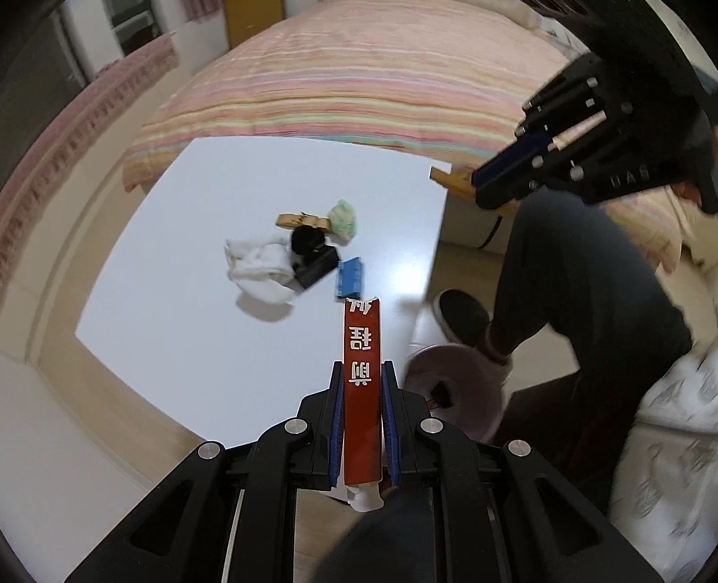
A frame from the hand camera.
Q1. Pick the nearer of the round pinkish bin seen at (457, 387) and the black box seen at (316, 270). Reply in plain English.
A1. That's the black box.

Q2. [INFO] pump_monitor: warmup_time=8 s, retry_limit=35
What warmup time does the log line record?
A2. The log line records a warmup time of 8 s.

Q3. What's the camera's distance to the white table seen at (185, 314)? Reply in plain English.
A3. Estimated at 23.2 cm.

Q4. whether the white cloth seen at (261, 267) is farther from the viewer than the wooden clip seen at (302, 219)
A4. Nope

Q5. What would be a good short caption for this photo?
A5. Two grippers at a white bedroom table

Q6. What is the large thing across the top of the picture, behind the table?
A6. A bed with a striped cover

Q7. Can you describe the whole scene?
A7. A black gripper holds a narrow red item with white Chinese characters over a white tabletop scattered with small objects. A striped bed is behind the table, and a person's leg in dark trousers is on the right. Another black gripper reaches in from the upper right.

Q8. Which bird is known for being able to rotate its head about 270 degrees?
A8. The owl can rotate its head about 270 degrees.

